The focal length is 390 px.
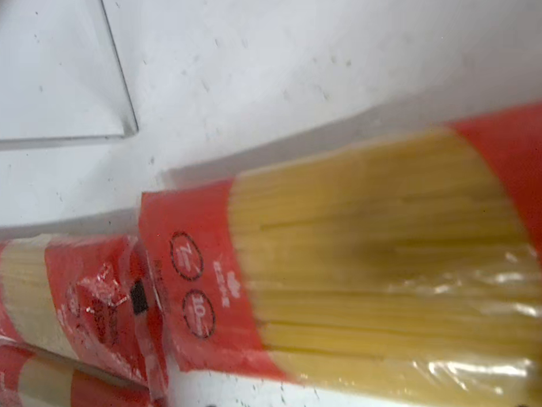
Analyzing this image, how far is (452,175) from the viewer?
98 mm

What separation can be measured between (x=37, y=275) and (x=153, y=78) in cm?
16.9

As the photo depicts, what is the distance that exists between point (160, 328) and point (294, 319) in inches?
5.39

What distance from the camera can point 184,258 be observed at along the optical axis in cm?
18.9

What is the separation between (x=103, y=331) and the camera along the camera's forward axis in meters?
0.259

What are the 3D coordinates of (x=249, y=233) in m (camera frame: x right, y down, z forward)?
(-0.006, 0.011, 0.158)

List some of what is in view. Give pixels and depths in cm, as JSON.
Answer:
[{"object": "red-ended pasta packet", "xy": [414, 271], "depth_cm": 10.9}]

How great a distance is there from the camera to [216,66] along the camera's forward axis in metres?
0.190

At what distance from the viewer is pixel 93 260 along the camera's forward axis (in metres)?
0.257

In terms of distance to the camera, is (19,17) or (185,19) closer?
(185,19)

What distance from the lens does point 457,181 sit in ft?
0.319

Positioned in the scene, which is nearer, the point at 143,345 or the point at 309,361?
the point at 309,361

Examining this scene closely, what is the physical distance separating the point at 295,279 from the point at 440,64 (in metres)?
0.087

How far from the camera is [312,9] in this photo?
0.147 meters

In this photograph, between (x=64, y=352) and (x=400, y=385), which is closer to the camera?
(x=400, y=385)

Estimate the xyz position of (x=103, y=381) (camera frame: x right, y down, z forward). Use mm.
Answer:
(-112, 118, 314)

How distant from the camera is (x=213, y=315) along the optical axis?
0.597 ft

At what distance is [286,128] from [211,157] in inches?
2.04
